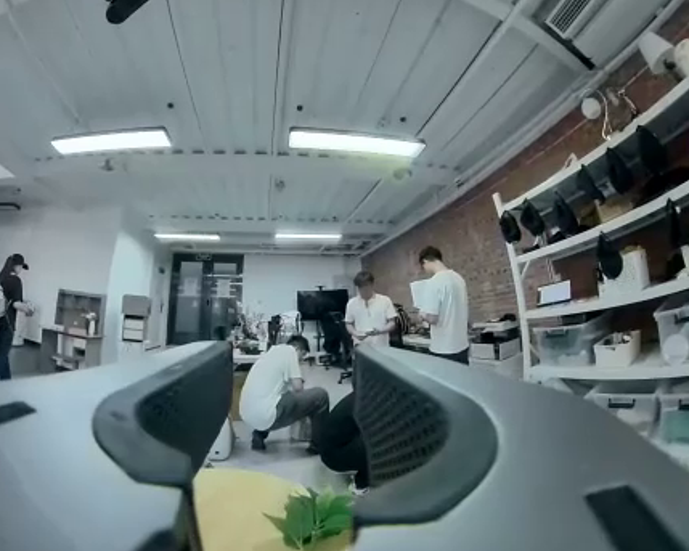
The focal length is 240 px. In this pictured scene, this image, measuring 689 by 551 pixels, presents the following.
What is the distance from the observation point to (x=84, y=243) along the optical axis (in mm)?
2501

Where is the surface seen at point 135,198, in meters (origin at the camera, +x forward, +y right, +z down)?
(2.844, -3.319, -1.129)

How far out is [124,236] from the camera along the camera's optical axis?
297.9 centimetres

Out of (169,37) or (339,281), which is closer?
(169,37)

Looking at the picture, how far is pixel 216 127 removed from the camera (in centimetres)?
184.6

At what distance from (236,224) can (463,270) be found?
3.883 meters

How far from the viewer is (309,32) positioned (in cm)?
112.0

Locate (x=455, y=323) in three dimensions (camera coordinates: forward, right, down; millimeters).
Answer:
(2072, 935, 419)

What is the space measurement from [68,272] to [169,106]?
3317mm

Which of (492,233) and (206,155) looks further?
(492,233)

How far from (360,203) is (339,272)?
237.7 centimetres

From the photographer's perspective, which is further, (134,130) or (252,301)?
(252,301)

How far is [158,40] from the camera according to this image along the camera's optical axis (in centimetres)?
84.0

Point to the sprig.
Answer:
(310, 518)

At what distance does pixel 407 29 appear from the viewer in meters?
1.183

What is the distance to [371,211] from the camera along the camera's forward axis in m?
4.387

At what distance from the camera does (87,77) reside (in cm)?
82.5

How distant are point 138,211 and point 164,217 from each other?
512mm
